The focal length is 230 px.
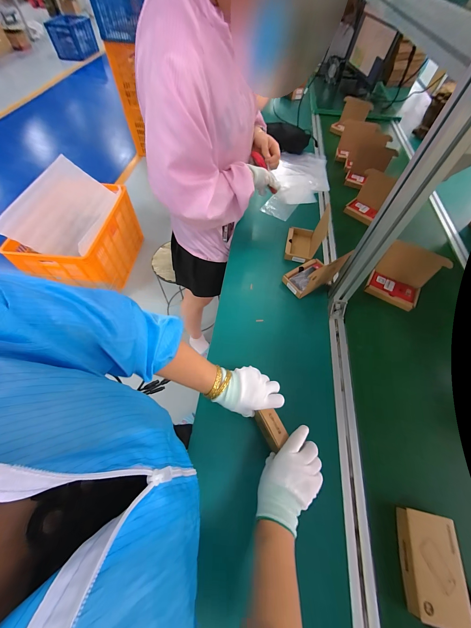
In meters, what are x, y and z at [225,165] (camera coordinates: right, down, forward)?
(-0.026, -0.389, 0.609)

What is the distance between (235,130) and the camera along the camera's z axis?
572 mm

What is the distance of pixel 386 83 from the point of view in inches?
75.15

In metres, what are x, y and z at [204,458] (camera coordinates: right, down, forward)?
(-0.063, 0.292, 0.469)

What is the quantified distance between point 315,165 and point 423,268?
2.435 feet

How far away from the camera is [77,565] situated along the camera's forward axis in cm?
11.2

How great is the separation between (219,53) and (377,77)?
1795mm

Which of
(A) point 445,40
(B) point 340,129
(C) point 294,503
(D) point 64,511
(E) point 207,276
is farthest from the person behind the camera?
(B) point 340,129

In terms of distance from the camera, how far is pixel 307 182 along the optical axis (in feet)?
3.308

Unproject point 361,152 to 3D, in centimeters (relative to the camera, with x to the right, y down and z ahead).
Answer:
(58.1, -74.4, 106.9)

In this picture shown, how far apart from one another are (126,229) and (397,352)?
174.9 centimetres

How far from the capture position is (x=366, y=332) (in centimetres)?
73.0

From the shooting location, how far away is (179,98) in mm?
431

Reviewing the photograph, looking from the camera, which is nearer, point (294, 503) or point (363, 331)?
point (294, 503)

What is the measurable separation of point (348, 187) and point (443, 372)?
0.809m

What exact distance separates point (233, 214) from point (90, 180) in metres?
1.416

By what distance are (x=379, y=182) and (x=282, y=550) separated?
1.084 m

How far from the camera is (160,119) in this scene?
0.459 meters

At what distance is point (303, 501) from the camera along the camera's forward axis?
35.6 cm

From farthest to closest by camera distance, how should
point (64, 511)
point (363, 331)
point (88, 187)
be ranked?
point (88, 187)
point (363, 331)
point (64, 511)

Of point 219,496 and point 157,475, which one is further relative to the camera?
point 219,496

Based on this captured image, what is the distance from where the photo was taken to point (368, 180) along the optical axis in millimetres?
879

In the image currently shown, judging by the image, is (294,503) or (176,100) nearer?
(294,503)
